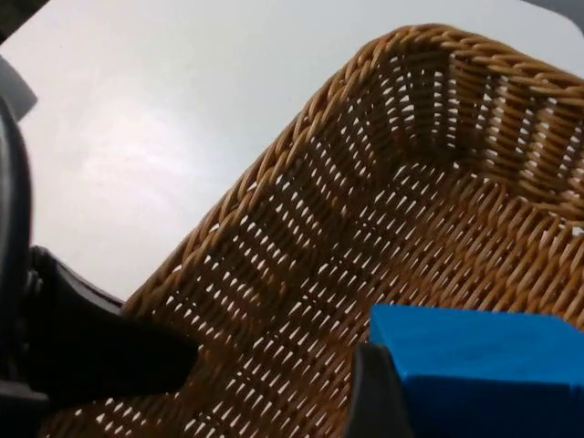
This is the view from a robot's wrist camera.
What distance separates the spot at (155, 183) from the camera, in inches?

The spot at (155, 183) lies at roughly 19.0 in from the camera.

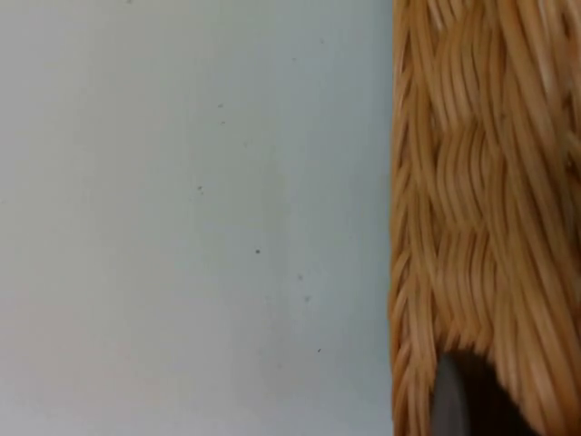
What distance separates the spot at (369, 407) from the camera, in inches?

The spot at (369, 407) lies at roughly 11.4 in from the camera.

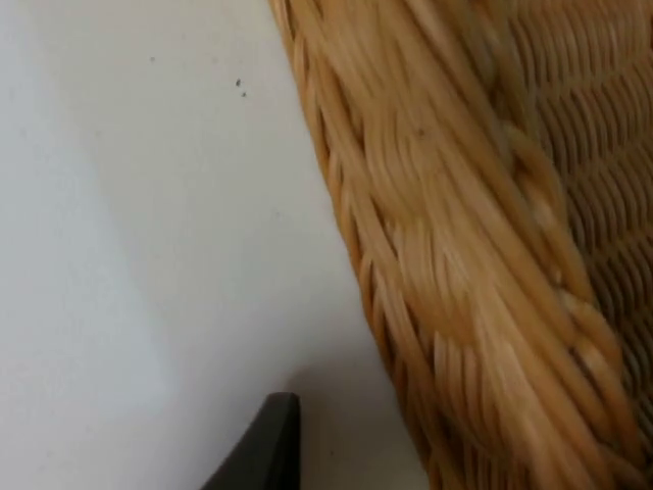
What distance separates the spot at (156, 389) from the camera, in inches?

The spot at (156, 389) lies at roughly 4.9 in from the camera.

